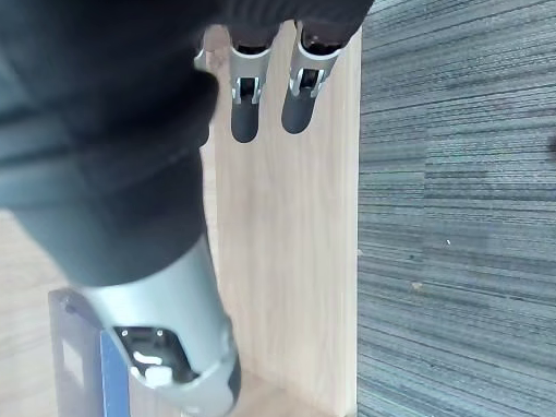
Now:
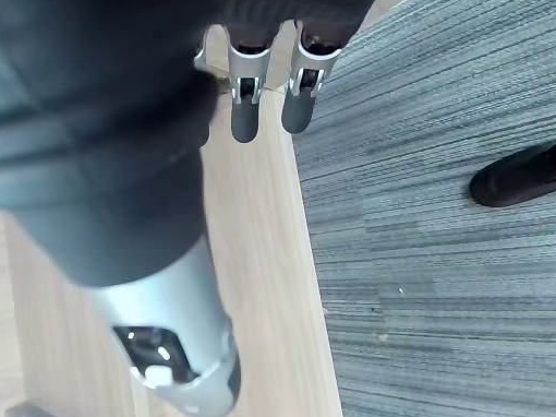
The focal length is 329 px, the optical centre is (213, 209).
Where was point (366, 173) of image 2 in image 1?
[441, 111]
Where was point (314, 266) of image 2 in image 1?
[357, 207]
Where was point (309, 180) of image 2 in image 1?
[371, 113]
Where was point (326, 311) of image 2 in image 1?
[361, 253]
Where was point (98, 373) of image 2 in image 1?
hidden
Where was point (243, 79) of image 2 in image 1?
on the gripper
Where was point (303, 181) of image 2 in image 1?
[364, 114]
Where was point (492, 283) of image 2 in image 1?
[553, 246]
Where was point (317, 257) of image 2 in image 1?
[363, 197]
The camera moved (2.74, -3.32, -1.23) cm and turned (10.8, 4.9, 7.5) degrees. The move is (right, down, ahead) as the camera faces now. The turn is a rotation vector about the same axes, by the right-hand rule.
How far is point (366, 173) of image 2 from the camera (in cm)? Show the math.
In image 1: (441, 111)
Lens distortion: small
With the camera's turn undone = (441, 111) rotated by (-10.8, -4.9, -7.5) degrees = (384, 155)
Shift in x = 384 - 366 = 18 px
Pixels from centre = 384 - 213 = 171 px
Depth = (focal length · move right - pixels from centre · move ahead) / shift = (329 · 2.74 - 171 · (-1.23)) / 18 = (901.46 - (-210.33)) / 18 = 1111.79 / 18 = 61.8 cm
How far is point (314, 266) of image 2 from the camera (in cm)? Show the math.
In image 1: (357, 207)
Lens distortion: small
With the camera's turn undone = (357, 207) rotated by (-10.8, -4.9, -7.5) degrees = (329, 252)
Shift in x = 329 - 314 = 15 px
Pixels from centre = 329 - 213 = 116 px
Depth = (focal length · move right - pixels from centre · move ahead) / shift = (329 · 2.74 - 116 · (-1.23)) / 15 = (901.46 - (-142.68)) / 15 = 1044.14 / 15 = 69.6 cm
